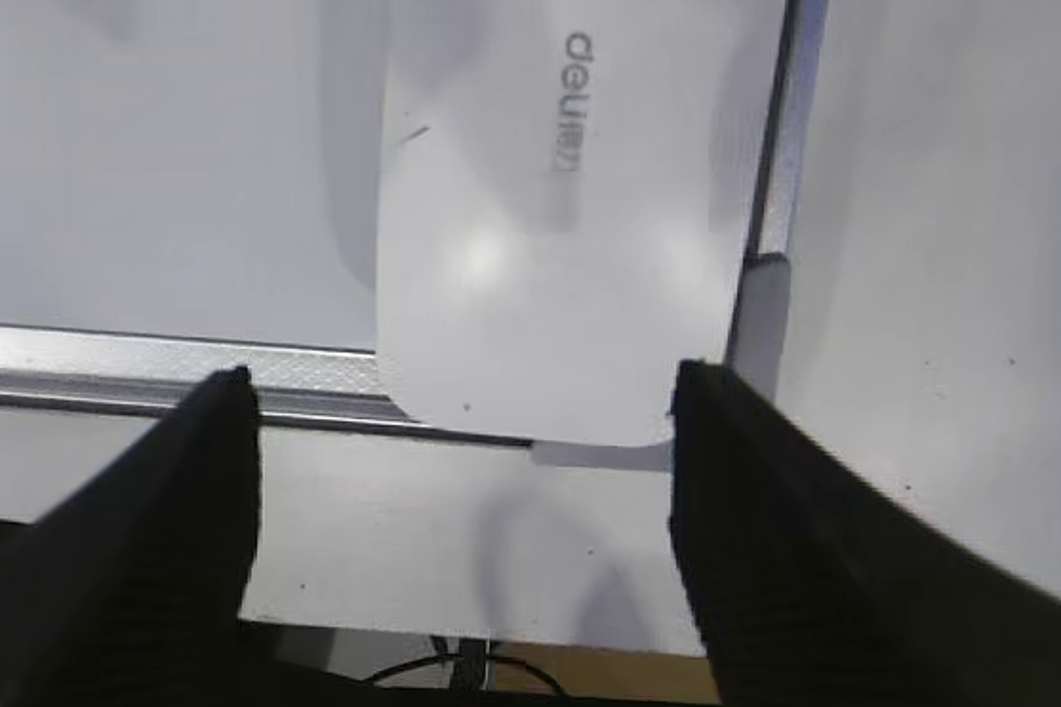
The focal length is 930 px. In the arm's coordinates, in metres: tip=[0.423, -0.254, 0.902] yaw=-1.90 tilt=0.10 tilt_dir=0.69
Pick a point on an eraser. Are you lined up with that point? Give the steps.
Eraser: pixel (560, 166)
Where the gripper would land: (476, 275)
Gap right in the image ≈ 0.014 m
Gap up in the image ≈ 0.021 m
Image right, in the arm's axes = (cos(yaw), sin(yaw)) = (cos(-1.90), sin(-1.90)) = (-0.323, -0.946)
Image up, in the arm's axes = (-sin(yaw), cos(yaw)) = (0.946, -0.323)
Move = gap right × image right + gap up × image up = 0.014 × (-0.323, -0.946) + 0.021 × (0.946, -0.323) = (0.015, -0.020) m
New position = tip + move = (0.423, -0.254) + (0.015, -0.020) = (0.438, -0.274) m
Length of the move = √(0.015² + (-0.020)²) = 0.025 m
Lined up (within 0.02 m)? 0.025 ≥ 0.02, so no
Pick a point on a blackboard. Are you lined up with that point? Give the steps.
Blackboard: pixel (120, 90)
Where the gripper would land: (476, 275)
Gap right in the image ≈ -0.075 m
Gap up in the image ≈ 0.023 m
Image right, in the arm's axes = (cos(yaw), sin(yaw)) = (cos(-1.90), sin(-1.90)) = (-0.323, -0.946)
Image up, in the arm's axes = (-sin(yaw), cos(yaw)) = (0.946, -0.323)
Move = gap right × image right + gap up × image up = -0.075 × (-0.323, -0.946) + 0.023 × (0.946, -0.323) = (0.046, 0.064) m
New position = tip + move = (0.423, -0.254) + (0.046, 0.064) = (0.469, -0.190) m
Length of the move = √(0.046² + 0.064²) = 0.079 m
Lined up (within 0.02 m)? 0.079 ≥ 0.02, so no
